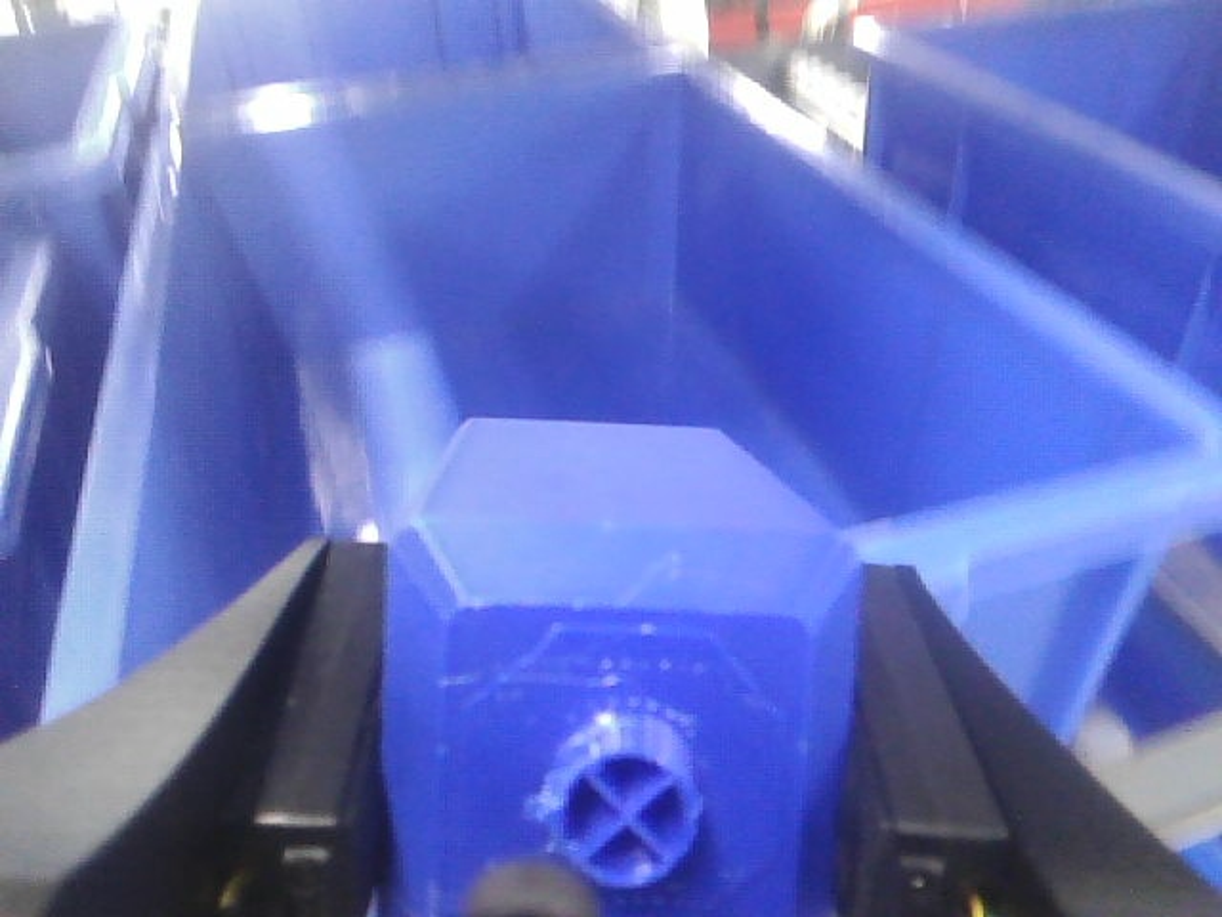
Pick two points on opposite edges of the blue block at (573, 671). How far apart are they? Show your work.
Physical size ≈ 4.1 cm
Edge pixels: (385, 665), (851, 682)
Size in the image = √((851 − 385)² + (682 − 665)²) = 466 px
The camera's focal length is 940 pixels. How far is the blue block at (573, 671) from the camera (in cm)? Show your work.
Distance from the camera = focal length × physical size ÷ size in the image = 940 × 4.1 ÷ 466 = 8.3 cm
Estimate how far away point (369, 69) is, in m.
0.94
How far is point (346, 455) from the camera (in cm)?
58.1
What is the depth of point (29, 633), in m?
0.33
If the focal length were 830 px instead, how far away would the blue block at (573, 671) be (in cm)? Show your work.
Distance from the camera = focal length × physical size ÷ size in the image = 830 × 4.1 ÷ 466 = 7.3 cm
